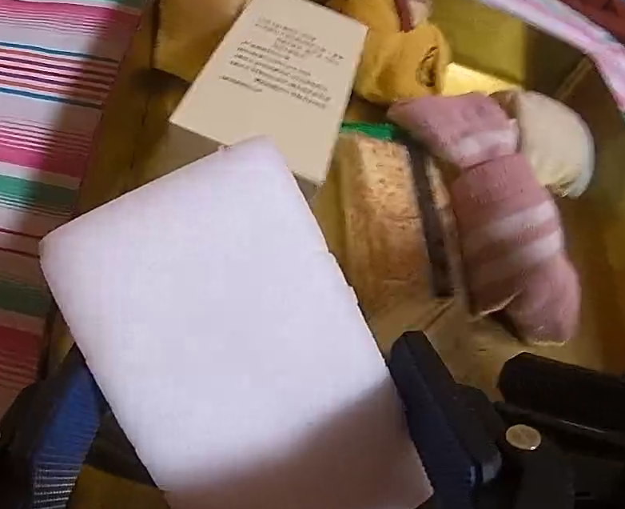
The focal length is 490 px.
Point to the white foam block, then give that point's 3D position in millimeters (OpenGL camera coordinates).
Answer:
[239,350], at (-14, -20, -98)

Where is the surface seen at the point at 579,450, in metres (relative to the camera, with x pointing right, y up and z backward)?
(0.071, -0.052, -0.109)

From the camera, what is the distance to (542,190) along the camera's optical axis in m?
0.206

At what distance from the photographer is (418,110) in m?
0.212

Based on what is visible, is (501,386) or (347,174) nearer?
(501,386)

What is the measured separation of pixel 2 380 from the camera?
14.2cm

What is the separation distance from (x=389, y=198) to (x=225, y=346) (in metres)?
0.117

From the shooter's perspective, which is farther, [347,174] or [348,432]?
[347,174]

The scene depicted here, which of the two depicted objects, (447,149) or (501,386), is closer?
(501,386)

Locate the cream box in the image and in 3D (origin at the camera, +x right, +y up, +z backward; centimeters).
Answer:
[275,78], at (-1.2, 5.9, -15.8)

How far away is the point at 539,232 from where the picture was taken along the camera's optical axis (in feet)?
0.639

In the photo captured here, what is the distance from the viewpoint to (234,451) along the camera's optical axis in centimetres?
9.6

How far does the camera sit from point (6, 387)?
14.1 cm

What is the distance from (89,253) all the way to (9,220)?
0.341ft

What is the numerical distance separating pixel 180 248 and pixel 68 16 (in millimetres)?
205

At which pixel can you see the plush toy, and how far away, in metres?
(395, 38), 0.219 metres

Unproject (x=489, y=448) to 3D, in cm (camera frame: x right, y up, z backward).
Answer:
(3.1, -3.4, -7.7)

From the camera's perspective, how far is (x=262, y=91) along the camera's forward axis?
0.154m

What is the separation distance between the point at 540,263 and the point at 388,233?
0.226ft

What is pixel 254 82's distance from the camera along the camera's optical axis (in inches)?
6.07
